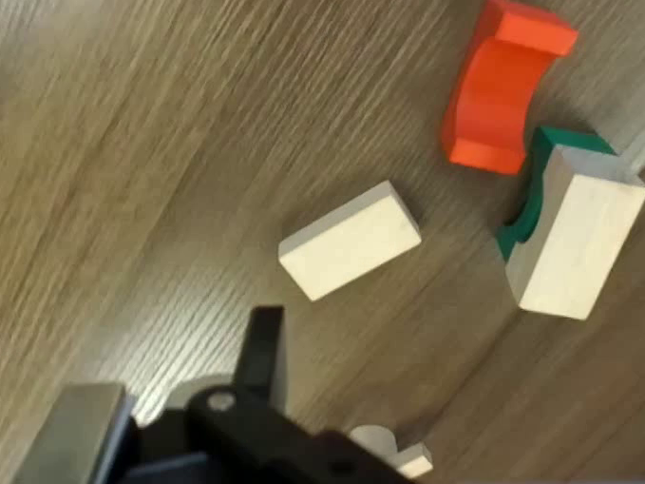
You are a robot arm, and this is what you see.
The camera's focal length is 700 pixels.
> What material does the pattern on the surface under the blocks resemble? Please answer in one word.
Wood
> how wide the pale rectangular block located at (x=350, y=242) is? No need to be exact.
3 centimeters.
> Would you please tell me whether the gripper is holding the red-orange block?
No, it isn't.
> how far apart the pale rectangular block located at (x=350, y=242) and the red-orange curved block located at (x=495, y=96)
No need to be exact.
9 centimeters.
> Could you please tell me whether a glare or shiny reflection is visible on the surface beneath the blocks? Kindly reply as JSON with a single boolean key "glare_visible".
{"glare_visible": true}
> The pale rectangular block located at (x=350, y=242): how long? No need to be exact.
6 centimeters.
